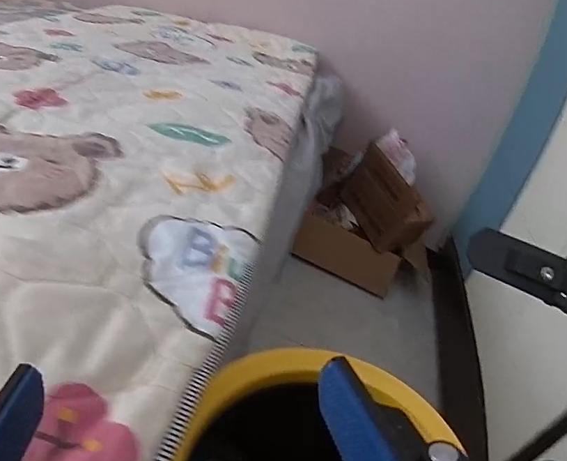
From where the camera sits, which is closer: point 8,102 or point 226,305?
point 226,305

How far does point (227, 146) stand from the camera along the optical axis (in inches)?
22.58

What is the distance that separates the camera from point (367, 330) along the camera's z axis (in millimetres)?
1304

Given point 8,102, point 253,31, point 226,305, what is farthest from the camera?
point 253,31

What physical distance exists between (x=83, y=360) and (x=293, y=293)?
1093 mm

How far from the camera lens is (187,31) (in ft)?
4.42

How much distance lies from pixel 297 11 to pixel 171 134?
1.19m

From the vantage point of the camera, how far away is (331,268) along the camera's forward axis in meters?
1.46

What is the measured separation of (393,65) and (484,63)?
363 mm

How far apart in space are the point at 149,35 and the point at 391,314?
117.6 centimetres

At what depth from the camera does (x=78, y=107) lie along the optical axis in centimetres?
53.7

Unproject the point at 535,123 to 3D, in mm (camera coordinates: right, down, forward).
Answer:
(859, -353, 1221)

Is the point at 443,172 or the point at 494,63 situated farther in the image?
the point at 443,172

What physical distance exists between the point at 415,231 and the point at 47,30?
132.2 centimetres

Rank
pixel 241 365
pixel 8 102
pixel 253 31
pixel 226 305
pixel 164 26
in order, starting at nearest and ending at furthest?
1. pixel 241 365
2. pixel 226 305
3. pixel 8 102
4. pixel 164 26
5. pixel 253 31

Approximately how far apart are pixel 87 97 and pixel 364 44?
3.924 ft

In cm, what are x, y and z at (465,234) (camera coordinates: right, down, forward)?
(71.2, 0.7, 155.6)

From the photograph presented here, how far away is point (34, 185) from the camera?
34.9 cm

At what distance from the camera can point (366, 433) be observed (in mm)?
88

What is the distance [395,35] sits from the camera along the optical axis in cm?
144.2

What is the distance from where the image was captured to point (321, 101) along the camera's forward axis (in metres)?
1.08

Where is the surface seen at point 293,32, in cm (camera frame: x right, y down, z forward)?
(7.0, -75.0, 152.0)

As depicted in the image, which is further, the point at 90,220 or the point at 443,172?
the point at 443,172
